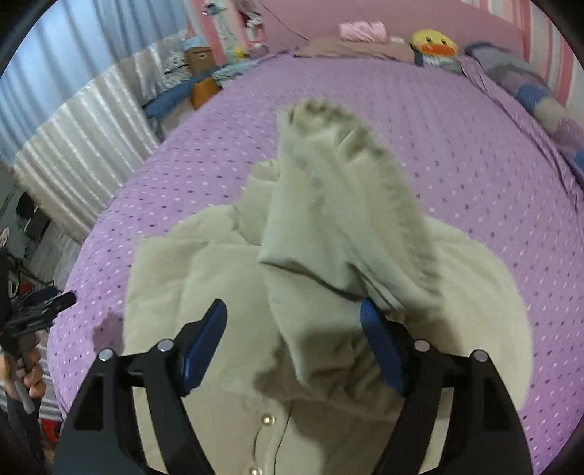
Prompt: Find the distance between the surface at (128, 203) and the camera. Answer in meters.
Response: 0.491 m, roughly.

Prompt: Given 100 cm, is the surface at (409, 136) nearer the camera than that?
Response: Yes

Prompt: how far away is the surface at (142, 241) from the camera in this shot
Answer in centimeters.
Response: Approximately 36.5 cm.

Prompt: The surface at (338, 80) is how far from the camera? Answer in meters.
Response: Depth: 0.647 m.

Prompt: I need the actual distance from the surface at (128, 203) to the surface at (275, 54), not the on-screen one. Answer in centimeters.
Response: Estimated: 129.5 cm.

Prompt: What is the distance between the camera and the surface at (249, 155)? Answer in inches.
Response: The depth is 18.4 in.

